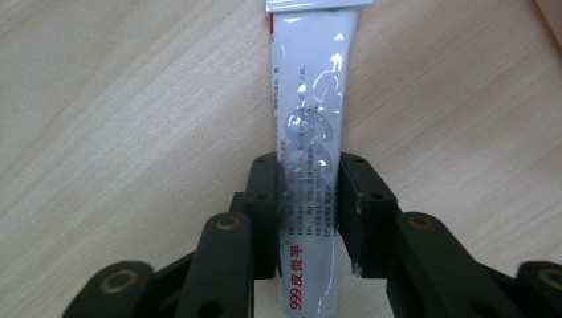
How far away from the viewer does point (276,160) sit? (in inches) 3.5 inches.
How far away from the viewer does the pale wooden counter at pixel (119,119) sit? (in inches) 4.1 inches.
How far away from the viewer does point (170,210) sit? (in inches) 4.4 inches.
How far away from the viewer does point (292,154) sit? (in inches) 3.5 inches.
How far away from the viewer does point (316,236) sit? (in inches) 3.6 inches.
How far away from the viewer does point (501,56) sit? (in inches) 4.2 inches.
what is distance of point (261,301) to the camera
(in inches) 4.2 inches.
